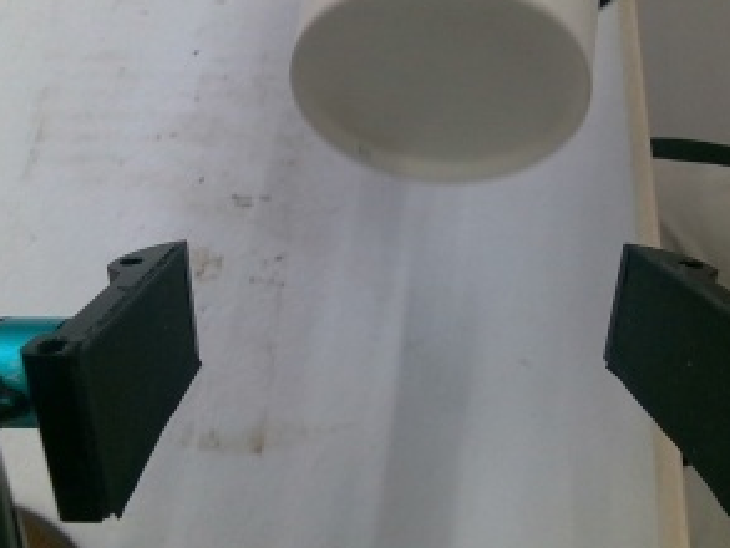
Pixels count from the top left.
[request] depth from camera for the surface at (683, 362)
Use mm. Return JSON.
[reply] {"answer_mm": 83}
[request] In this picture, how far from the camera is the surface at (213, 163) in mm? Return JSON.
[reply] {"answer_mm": 230}
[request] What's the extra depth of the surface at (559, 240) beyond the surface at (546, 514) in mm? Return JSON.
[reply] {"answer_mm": 33}
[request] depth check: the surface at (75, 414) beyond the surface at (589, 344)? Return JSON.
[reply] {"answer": false}
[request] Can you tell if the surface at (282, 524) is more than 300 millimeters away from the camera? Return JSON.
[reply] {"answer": false}
